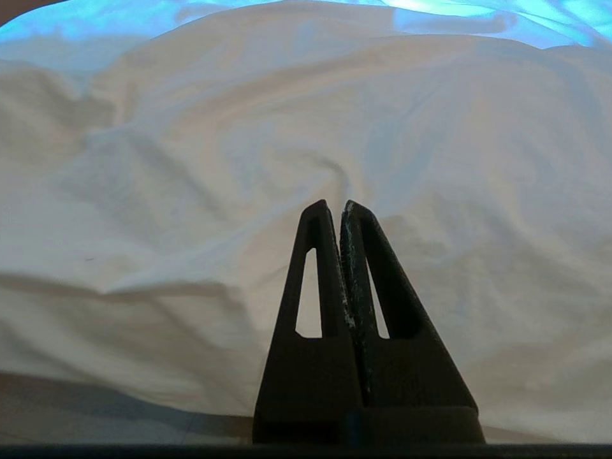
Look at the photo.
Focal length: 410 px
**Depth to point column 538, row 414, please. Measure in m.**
0.305 metres.

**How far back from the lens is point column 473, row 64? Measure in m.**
0.412 metres.

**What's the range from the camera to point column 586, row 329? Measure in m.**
0.294 metres.

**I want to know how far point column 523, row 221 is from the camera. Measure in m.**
0.317 metres.

